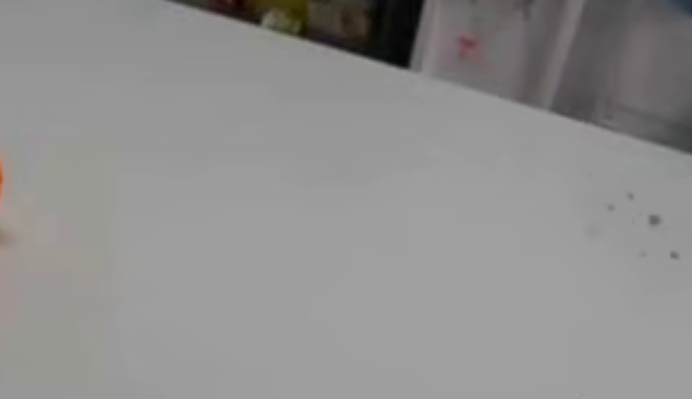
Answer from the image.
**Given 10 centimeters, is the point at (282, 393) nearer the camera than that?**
No.

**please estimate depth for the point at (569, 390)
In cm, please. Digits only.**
32.2

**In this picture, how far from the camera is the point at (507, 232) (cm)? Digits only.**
43.5

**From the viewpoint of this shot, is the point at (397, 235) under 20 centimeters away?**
No.

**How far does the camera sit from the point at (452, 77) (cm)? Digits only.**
162.7

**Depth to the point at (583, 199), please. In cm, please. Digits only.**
49.5

